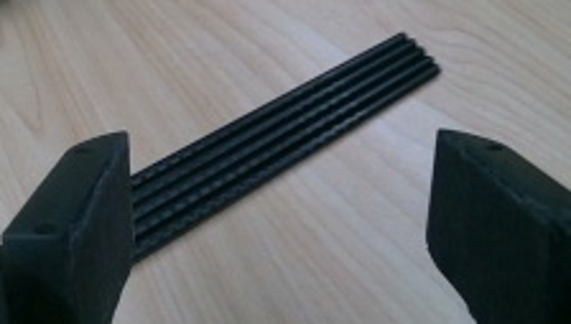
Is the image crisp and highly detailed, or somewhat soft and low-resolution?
Somewhat soft and low-resolution

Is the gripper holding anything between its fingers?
No, nothing is gripped between the fingers.

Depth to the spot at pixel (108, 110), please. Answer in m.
The depth is 0.202 meters.

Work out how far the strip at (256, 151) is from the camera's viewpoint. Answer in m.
The depth is 0.193 meters.

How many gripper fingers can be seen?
Two

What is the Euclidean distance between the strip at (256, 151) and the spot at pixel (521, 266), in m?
Straight line: 0.120 meters.

